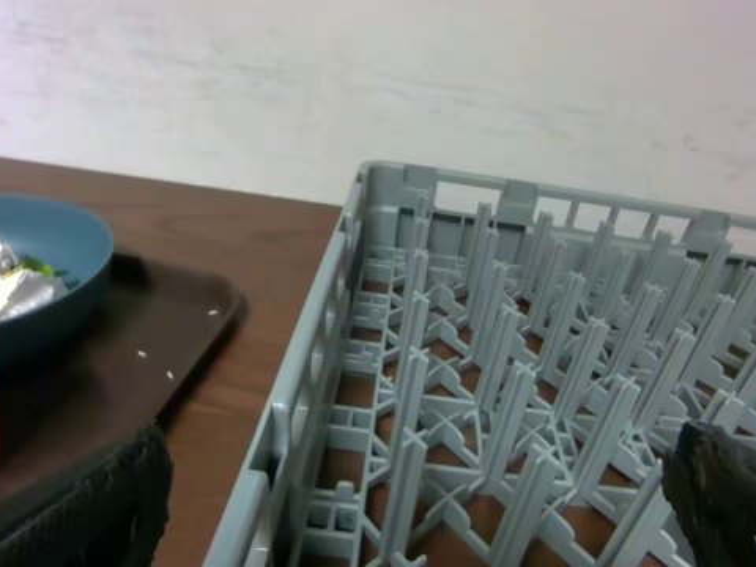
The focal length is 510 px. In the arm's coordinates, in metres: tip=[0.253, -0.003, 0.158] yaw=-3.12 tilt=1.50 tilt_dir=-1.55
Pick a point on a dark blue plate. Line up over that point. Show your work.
Dark blue plate: at (54, 230)
Going straight down, the gripper lands: below the picture
Error right in the picture ≈ -0.280 m
Error up in the picture ≈ 0.309 m
Picture right, in the arm's axes = (cos(yaw), sin(yaw)) = (cos(-3.12), sin(-3.12)) = (-1.000, -0.022)
Picture up, in the arm's axes = (-sin(yaw), cos(yaw)) = (0.022, -1.000)
Move = error right × picture right + error up × picture up = -0.280 × (-1.000, -0.022) + 0.309 × (0.022, -1.000) = (0.287, -0.303) m
Target = tip + move = (0.253, -0.003) + (0.287, -0.303) = (0.540, -0.306) m
Length of the move = √(0.287² + (-0.303)²) = 0.417 m
Lined up already (within 0.02 m)? 0.417 ≥ 0.02, so no
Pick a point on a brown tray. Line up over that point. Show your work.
Brown tray: at (88, 394)
Going straight down, the gripper lands: below the picture
Error right in the picture ≈ -0.183 m
Error up in the picture ≈ 0.171 m
Picture right, in the arm's axes = (cos(yaw), sin(yaw)) = (cos(-3.12), sin(-3.12)) = (-1.000, -0.022)
Picture up, in the arm's axes = (-sin(yaw), cos(yaw)) = (0.022, -1.000)
Move = error right × picture right + error up × picture up = -0.183 × (-1.000, -0.022) + 0.171 × (0.022, -1.000) = (0.187, -0.167) m
Target = tip + move = (0.253, -0.003) + (0.187, -0.167) = (0.440, -0.170) m
Length of the move = √(0.187² + (-0.167)²) = 0.251 m
Lined up already (within 0.02 m)? 0.251 ≥ 0.02, so no
